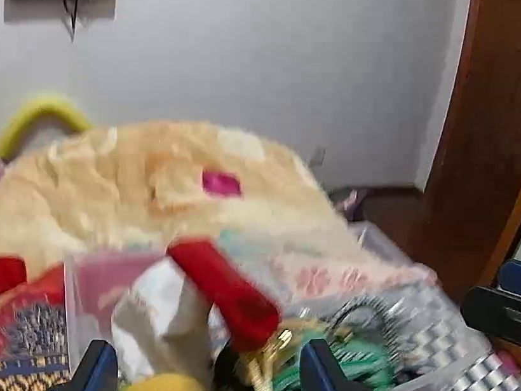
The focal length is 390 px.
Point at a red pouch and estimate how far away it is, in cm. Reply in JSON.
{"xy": [226, 287], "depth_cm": 17.2}
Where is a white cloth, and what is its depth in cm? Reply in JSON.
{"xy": [162, 322], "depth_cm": 19.0}
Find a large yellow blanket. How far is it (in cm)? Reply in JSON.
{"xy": [159, 195], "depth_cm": 71.2}
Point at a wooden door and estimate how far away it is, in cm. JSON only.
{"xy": [515, 93], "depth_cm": 143.2}
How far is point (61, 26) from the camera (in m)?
1.171
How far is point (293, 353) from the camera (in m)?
0.193
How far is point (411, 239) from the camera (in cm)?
186.6
